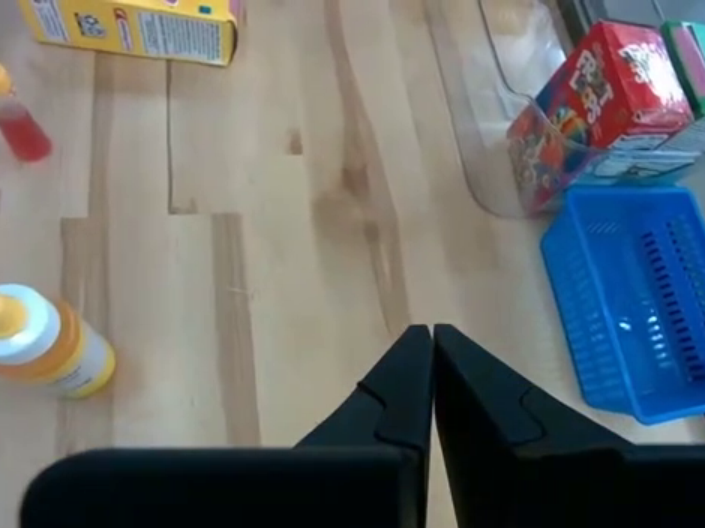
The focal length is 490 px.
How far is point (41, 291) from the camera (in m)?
0.264
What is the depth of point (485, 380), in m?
0.077
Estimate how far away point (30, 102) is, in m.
0.299
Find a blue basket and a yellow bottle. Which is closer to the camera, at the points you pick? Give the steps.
Blue basket: pixel (665, 357), depth ≈ 36.4 cm
Yellow bottle: pixel (23, 330), depth ≈ 17.3 cm
Compare the depths: 17.3 < 36.4
Answer: yellow bottle
